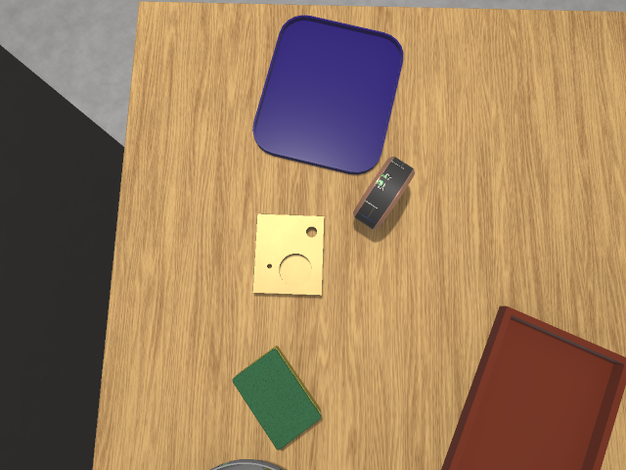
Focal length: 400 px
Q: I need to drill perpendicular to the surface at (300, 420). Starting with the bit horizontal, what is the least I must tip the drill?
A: 90 degrees
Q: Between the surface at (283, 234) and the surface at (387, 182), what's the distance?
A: 5.7 inches
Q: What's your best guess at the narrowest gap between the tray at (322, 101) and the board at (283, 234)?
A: 2.5 inches
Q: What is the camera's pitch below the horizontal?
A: 81 degrees
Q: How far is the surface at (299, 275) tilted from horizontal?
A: 0 degrees
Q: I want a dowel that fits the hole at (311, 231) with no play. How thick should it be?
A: 0.5 inches
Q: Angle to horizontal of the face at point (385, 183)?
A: 4 degrees
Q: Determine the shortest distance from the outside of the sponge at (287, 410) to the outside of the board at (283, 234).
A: 2.4 inches
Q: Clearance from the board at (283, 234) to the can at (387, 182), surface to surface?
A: 1.5 inches
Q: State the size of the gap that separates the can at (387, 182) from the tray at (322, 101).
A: 0.6 inches
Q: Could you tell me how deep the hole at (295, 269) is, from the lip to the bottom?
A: 0.4 inches
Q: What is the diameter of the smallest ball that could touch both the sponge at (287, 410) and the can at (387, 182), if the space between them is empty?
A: 6.9 inches
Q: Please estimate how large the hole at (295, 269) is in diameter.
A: 1.6 inches
